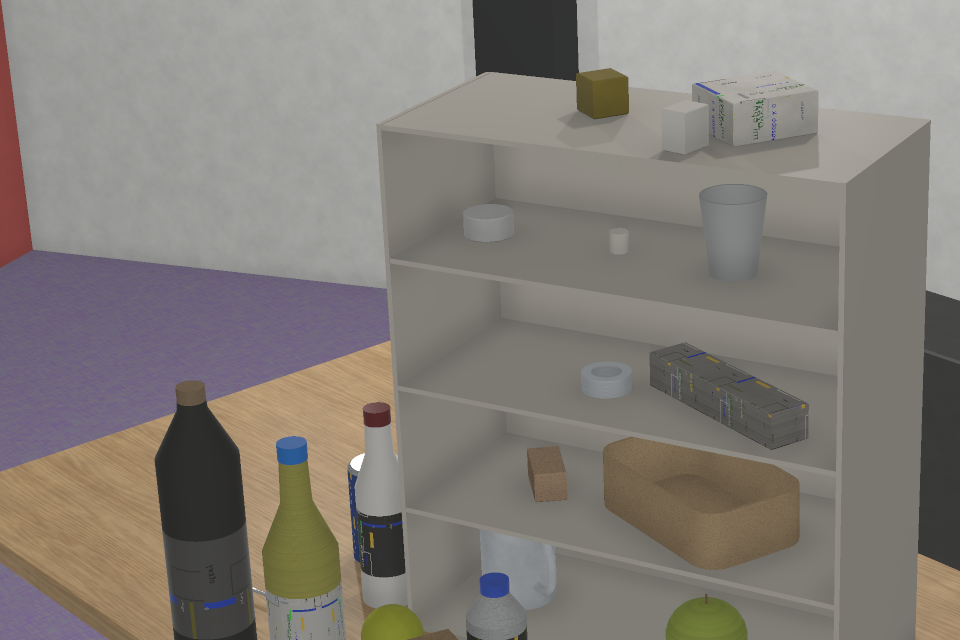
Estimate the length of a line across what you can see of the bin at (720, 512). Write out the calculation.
Actual span ≈ 21.2 cm
Edges: (604, 490), (798, 528)
Span in pixels = sqrt((798 - 604)^2 + (528 - 490)^2) = 198 px
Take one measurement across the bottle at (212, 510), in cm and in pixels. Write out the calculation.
Actual span ≈ 8.5 cm
Edges: (161, 515), (244, 507)
Span in pixels = sqrt((244 - 161)^2 + (515 - 507)^2) = 83 px
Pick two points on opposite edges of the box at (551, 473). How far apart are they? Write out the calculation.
Actual span ≈ 3.9 cm
Edges: (528, 475), (565, 472)
Span in pixels = sqrt((565 - 528)^2 + (475 - 472)^2) = 37 px
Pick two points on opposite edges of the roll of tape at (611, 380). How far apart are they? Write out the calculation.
Actual span ≈ 5.1 cm
Edges: (581, 380), (631, 380)
Span in pixels = 631 - 581 = 50 px
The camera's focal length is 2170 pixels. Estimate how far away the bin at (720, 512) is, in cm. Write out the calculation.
Distance = focal length * actual span / span in pixels = 2170 * 21.2 / 198 = 232.3 cm
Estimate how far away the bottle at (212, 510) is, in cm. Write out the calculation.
Distance = focal length * actual span / span in pixels = 2170 * 8.5 / 83 = 222.2 cm
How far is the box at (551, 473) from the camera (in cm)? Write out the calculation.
Distance = focal length * actual span / span in pixels = 2170 * 3.9 / 37 = 228.7 cm
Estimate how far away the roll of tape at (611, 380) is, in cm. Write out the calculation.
Distance = focal length * actual span / span in pixels = 2170 * 5.1 / 50 = 221.3 cm
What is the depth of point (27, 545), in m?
2.60
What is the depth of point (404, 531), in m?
2.33
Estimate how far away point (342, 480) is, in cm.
272.8
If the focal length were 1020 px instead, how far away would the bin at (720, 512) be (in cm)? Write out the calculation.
Distance = focal length * actual span / span in pixels = 1020 * 21.2 / 198 = 109.2 cm
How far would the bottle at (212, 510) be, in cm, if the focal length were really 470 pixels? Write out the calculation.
Distance = focal length * actual span / span in pixels = 470 * 8.5 / 83 = 48.1 cm
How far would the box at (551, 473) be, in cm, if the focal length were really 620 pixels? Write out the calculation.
Distance = focal length * actual span / span in pixels = 620 * 3.9 / 37 = 65.4 cm
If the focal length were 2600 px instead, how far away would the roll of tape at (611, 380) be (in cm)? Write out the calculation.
Distance = focal length * actual span / span in pixels = 2600 * 5.1 / 50 = 265.2 cm
